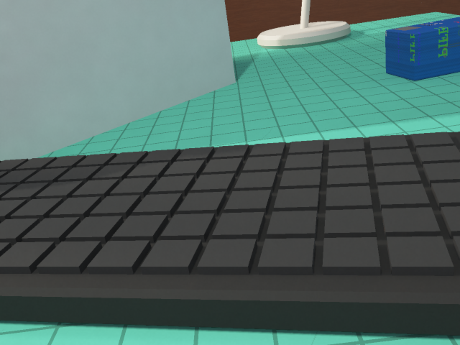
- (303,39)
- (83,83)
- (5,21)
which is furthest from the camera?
(303,39)

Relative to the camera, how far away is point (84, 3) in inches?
13.66

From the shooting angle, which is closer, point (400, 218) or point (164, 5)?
point (400, 218)

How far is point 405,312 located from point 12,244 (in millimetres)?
144

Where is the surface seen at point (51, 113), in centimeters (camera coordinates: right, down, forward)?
(-12.8, -4.3, 34.0)

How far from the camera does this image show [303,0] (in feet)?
2.212

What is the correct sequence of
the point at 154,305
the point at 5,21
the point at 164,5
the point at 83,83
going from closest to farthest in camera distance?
the point at 154,305 → the point at 5,21 → the point at 83,83 → the point at 164,5

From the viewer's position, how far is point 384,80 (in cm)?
40.5

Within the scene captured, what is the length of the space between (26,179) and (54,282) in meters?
0.111

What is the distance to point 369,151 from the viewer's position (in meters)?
0.222

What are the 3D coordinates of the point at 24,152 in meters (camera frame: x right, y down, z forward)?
(-0.143, -0.014, 0.330)

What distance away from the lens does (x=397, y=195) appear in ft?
0.561

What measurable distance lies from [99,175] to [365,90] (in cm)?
23.8

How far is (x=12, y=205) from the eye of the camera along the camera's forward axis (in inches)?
8.44

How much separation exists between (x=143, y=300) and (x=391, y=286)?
0.236 ft

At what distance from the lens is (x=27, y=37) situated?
32.0 centimetres

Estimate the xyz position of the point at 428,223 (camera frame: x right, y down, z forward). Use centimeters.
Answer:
(6.3, 1.6, 15.1)

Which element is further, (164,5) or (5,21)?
(164,5)

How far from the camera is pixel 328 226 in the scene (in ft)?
0.517

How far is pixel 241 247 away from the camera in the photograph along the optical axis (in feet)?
0.501

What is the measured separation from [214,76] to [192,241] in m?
0.321

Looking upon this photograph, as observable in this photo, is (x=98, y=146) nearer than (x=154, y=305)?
No

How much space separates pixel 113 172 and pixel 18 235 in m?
0.062
